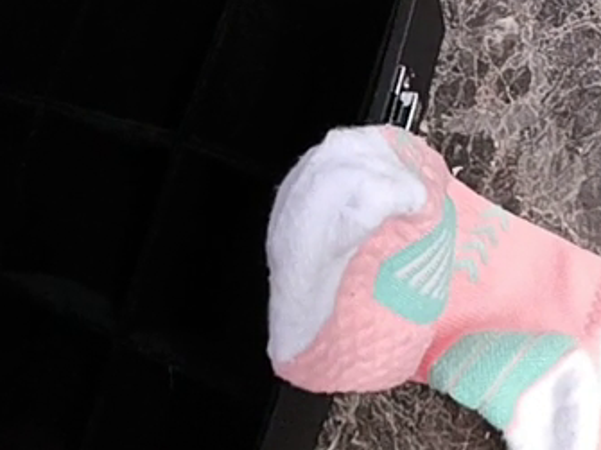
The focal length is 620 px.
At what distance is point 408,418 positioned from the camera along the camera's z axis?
0.850 ft

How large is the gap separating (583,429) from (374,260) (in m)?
0.117

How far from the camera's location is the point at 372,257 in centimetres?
18.7

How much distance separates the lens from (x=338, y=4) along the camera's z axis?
23.9 centimetres

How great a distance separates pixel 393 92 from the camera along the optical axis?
200 millimetres

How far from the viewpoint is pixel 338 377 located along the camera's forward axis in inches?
7.87

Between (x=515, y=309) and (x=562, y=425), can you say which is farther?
(x=515, y=309)

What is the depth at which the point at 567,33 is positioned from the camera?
0.256m

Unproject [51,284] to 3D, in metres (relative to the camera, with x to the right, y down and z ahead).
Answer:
(-0.112, 0.028, 0.261)

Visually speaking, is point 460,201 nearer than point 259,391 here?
No

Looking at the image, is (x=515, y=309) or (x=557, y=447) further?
(x=515, y=309)

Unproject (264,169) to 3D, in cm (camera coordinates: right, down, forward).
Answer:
(-1.4, -2.2, 24.1)

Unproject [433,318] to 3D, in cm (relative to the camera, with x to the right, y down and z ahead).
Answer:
(4.8, 3.3, 21.6)

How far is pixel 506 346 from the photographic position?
22.8cm

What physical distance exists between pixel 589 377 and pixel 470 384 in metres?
0.049

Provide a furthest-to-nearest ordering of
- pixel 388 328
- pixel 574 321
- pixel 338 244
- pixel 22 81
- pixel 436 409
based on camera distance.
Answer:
pixel 22 81
pixel 436 409
pixel 574 321
pixel 388 328
pixel 338 244

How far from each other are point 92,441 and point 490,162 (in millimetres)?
211

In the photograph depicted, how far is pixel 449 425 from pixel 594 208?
111 millimetres

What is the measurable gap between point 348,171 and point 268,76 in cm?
10.4

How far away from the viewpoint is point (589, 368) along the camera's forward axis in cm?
22.2

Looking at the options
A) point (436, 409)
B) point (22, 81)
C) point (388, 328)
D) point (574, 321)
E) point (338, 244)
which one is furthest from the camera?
point (22, 81)

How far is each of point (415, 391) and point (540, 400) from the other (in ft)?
0.190

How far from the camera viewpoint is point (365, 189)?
16.0 cm
